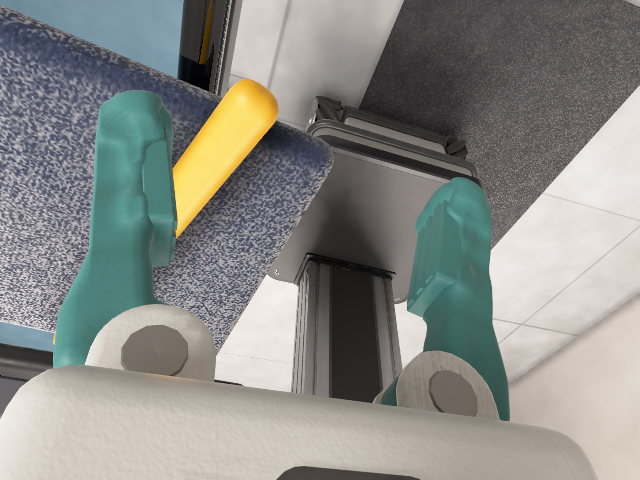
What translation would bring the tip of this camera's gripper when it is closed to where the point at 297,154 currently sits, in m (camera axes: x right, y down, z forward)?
(-0.009, -0.028, 0.121)

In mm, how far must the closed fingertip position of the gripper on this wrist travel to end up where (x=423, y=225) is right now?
38

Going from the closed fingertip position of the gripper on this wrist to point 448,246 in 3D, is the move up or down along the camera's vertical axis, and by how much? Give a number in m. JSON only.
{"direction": "down", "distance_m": 0.022}

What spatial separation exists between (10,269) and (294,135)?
0.238 metres

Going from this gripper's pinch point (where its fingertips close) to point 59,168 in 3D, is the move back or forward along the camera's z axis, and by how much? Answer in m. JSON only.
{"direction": "forward", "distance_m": 0.126}

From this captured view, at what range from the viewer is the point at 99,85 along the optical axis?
0.211 m

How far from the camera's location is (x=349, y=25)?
2.947 feet

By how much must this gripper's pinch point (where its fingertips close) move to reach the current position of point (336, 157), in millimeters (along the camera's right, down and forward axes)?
(36, -143, 722)

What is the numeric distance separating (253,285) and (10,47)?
0.664ft

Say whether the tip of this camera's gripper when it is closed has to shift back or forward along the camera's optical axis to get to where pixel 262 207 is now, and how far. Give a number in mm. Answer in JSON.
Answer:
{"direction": "forward", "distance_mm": 147}

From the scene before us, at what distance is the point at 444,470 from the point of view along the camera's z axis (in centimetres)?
4.9

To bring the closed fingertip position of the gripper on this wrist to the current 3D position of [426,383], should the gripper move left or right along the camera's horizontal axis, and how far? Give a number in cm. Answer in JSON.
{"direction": "right", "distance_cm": 2.2}

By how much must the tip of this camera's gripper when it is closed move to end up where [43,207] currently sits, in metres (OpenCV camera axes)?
(-0.171, 0.000, 0.147)

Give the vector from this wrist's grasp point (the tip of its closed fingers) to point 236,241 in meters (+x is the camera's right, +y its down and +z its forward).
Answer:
(-0.053, 0.022, 0.170)

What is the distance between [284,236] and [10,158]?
16.5cm

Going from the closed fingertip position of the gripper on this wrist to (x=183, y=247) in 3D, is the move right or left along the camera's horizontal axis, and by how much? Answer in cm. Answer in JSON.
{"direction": "left", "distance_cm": 9.1}

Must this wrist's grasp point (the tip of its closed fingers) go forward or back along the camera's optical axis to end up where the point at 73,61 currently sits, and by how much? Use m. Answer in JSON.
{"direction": "forward", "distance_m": 0.084}

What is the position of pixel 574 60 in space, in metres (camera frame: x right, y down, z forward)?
(0.565, -0.399, 0.946)

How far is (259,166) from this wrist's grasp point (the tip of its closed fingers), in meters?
0.130

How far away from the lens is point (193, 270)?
313mm
